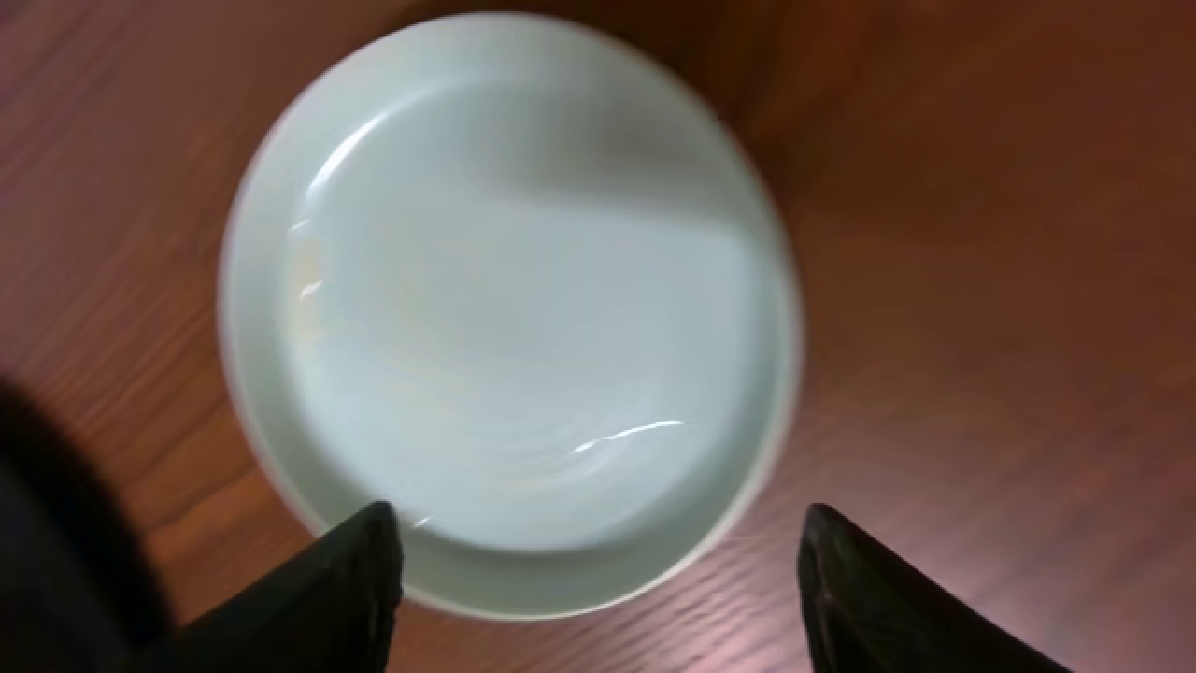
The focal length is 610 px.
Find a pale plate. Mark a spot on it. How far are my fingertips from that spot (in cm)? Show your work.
Where the fingertips would meet: pixel (591, 556), depth ≈ 9.5 cm
Pale plate: pixel (505, 307), depth ≈ 20.6 cm
Forward = object depth − fingertip depth = 20.6 − 9.5 = 11.1 cm
Right of the fingertips ≈ -2.9 cm
Down from the fingertips ≈ -4.4 cm
Total distance = √(forward² + right² + down²) = √(11.1² + (-2.9)² + (-4.4)²) = 12.3 cm
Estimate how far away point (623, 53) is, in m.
0.162
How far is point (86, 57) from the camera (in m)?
0.259
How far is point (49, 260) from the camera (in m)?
0.278
